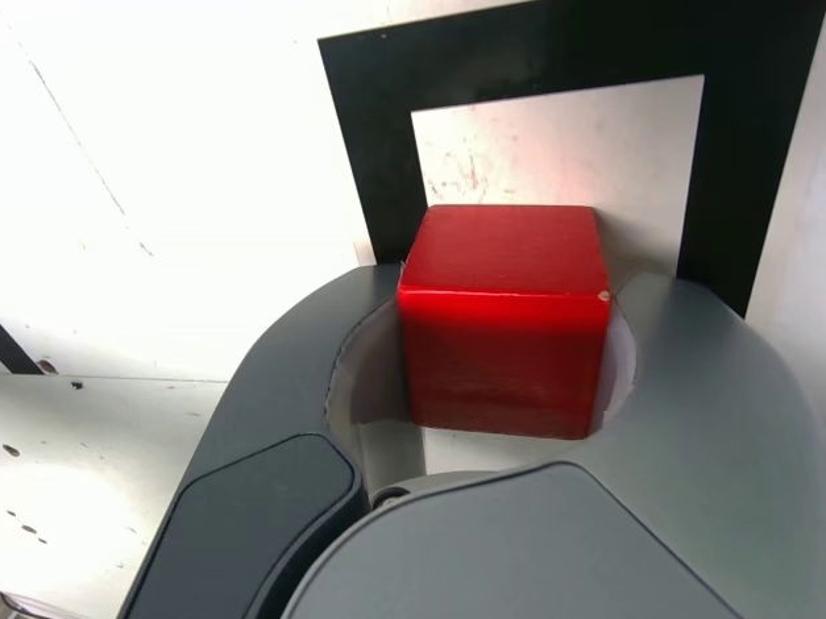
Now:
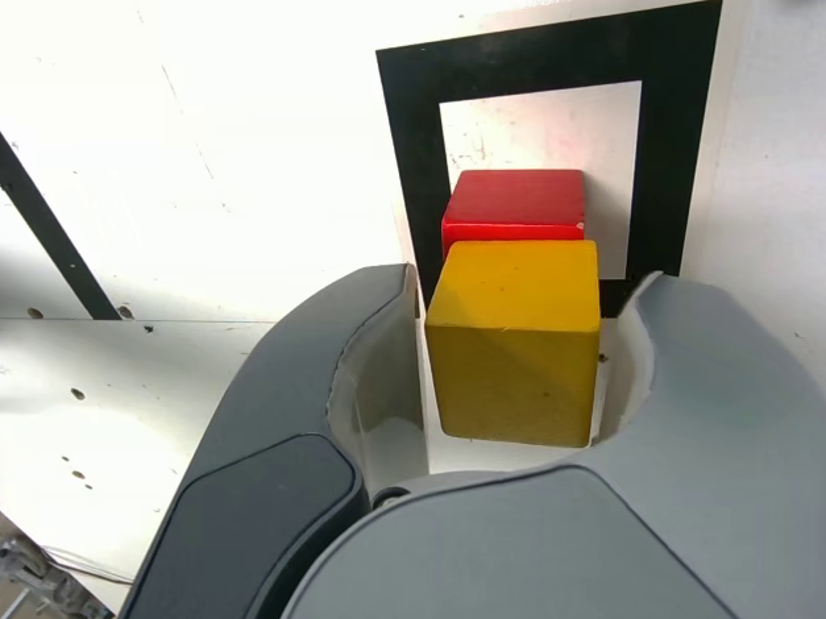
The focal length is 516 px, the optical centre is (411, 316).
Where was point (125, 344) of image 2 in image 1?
[53, 401]
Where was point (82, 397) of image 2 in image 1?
[17, 453]
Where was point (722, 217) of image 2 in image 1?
[808, 263]
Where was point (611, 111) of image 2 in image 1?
[657, 119]
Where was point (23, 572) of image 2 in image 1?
hidden
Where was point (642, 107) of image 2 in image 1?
[703, 112]
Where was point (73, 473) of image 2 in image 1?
[22, 527]
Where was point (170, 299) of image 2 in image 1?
[96, 354]
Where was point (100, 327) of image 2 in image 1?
[22, 382]
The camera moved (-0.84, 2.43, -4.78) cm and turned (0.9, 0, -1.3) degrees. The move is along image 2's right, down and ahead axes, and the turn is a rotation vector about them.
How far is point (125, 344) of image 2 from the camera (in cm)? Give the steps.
Match in image 1: (53, 401)
Lens distortion: small
Without the rotation = (53, 401) rotated by (-0.9, 0, 1.3) degrees = (50, 401)
Parallax in x = 50 - 125 = -75 px
Pixels from centre = 50 - 411 = -361 px
Depth = (focal length · move right - pixels from centre · move ahead) / parallax = (516 · (-0.84) - (-361) · (-4.78)) / (-75) = (-433.44 - 1725.58) / (-75) = -2159.02 / (-75) = 28.8 cm
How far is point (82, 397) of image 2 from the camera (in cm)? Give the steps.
Match in image 1: (17, 453)
Lens distortion: small
Without the rotation = (17, 453) rotated by (-0.9, 0, 1.3) degrees = (12, 453)
Parallax in x = 12 - 82 = -70 px
Pixels from centre = 12 - 411 = -399 px
Depth = (focal length · move right - pixels from centre · move ahead) / parallax = (516 · (-0.84) - (-399) · (-4.78)) / (-70) = (-433.44 - 1907.22) / (-70) = -2340.66 / (-70) = 33.4 cm
